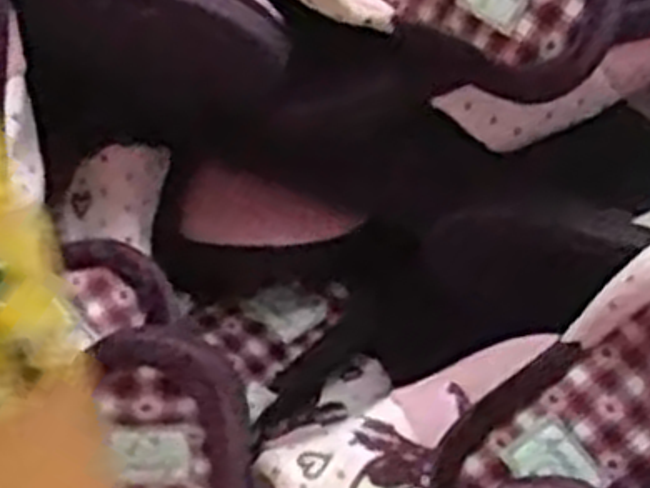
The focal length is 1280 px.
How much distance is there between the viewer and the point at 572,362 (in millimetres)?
485

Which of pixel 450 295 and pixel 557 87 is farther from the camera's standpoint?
pixel 450 295

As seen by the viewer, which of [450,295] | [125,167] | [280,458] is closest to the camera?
[280,458]

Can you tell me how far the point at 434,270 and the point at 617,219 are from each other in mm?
117

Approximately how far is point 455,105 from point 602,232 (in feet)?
0.280

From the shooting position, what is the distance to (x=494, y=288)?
628mm

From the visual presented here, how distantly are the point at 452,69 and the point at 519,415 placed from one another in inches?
5.94

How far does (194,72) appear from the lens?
0.587m

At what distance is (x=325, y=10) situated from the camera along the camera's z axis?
0.528 meters

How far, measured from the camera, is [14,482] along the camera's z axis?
11.50 inches

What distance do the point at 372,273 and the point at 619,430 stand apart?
0.235 m

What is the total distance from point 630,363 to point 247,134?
0.220 metres

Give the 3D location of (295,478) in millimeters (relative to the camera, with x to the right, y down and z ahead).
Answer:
(-11, 92, 498)

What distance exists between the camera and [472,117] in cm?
56.1

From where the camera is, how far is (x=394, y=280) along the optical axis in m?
0.672

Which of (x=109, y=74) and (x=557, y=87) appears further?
(x=109, y=74)

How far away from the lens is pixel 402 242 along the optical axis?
0.656m

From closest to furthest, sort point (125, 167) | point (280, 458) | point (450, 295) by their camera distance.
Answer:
point (280, 458) → point (125, 167) → point (450, 295)

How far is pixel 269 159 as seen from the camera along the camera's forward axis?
61.6cm

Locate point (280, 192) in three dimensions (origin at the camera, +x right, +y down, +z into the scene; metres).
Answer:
(-0.021, -0.025, 0.626)

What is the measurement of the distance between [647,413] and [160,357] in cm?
18.5

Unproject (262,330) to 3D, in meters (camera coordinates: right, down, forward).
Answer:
(-0.030, 0.043, 0.628)
